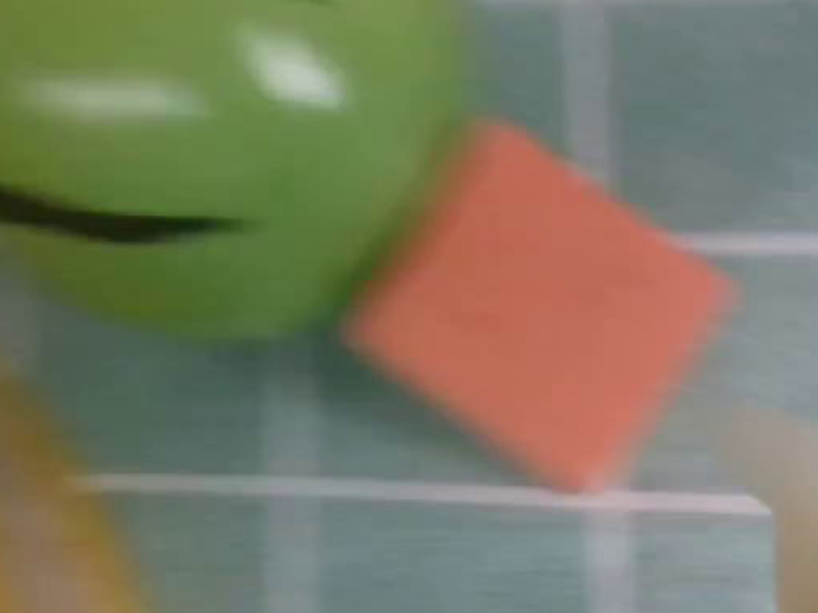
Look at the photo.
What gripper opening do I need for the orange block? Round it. 4 cm
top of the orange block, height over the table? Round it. 4 cm
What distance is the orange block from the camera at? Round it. 18 cm
